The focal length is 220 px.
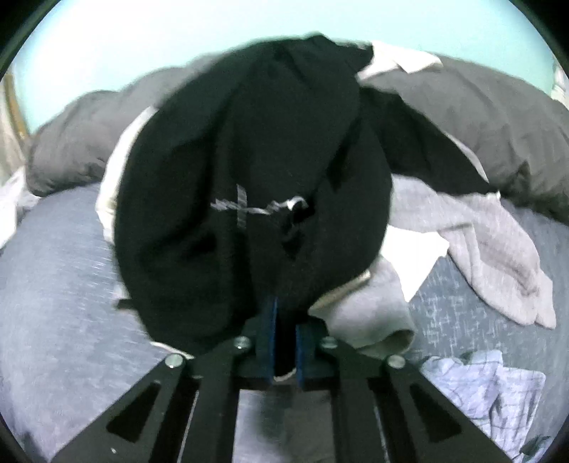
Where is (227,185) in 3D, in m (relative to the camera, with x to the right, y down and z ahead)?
(-0.036, -0.038, 0.134)

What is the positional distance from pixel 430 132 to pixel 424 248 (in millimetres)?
152

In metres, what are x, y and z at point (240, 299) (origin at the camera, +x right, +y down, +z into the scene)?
(-0.024, 0.031, 0.120)

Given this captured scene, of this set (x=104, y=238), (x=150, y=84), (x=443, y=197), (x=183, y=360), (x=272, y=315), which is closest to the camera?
(x=183, y=360)

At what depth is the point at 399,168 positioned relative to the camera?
20.4 cm

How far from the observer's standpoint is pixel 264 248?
0.127 meters

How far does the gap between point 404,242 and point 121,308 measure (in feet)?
0.966

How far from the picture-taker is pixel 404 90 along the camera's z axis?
210 millimetres

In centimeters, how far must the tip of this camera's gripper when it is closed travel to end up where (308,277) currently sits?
2.9

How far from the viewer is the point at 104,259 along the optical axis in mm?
215

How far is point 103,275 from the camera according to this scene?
19.9cm

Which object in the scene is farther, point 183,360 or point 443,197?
point 443,197

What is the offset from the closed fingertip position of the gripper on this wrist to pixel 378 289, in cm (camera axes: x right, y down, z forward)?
(6.0, -0.7, 0.0)

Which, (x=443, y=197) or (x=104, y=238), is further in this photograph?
(x=104, y=238)

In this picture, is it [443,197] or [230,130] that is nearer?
[230,130]

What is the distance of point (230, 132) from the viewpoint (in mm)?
140

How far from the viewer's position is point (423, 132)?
0.666 ft

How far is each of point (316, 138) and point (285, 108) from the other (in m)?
0.036

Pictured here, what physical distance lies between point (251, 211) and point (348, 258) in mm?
65

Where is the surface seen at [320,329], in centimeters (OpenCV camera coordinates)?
(1.7, 3.9, 9.4)

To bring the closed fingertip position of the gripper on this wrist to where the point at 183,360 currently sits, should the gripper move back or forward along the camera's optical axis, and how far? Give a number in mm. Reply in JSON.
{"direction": "back", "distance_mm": 64}

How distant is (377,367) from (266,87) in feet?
0.647

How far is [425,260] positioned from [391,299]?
0.094 meters

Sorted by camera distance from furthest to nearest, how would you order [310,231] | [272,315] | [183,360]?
[310,231], [272,315], [183,360]

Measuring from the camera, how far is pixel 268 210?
13.1cm

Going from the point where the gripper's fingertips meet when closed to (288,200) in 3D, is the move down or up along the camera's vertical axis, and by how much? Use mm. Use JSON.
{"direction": "up", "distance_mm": 62}

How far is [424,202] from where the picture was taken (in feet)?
0.634
